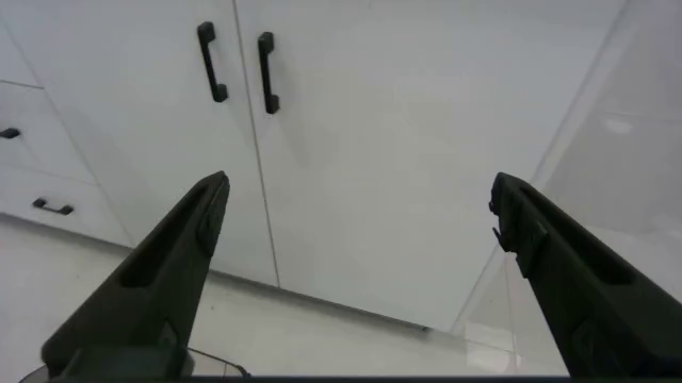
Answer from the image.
i need the depth for pixel 87,110
I need it in cm. Just the number.
60.1
Is pixel 361,45 at a shallower depth than pixel 82,249?
Yes
What's the camera depth reading for pixel 617,31? I need it in cm. Just the number.
30.9
Seen from the camera, which is farther off, pixel 484,193 or pixel 76,204?
pixel 76,204
Guess how far pixel 395,96 is from the lens. I need it in cm. Just the number.
42.0
How far is it from pixel 361,45 over to pixel 76,204? I need it in cm. Just the number.
83.6
how far apart pixel 87,110 and pixel 484,193
I need it in cm. Just the number.
66.5
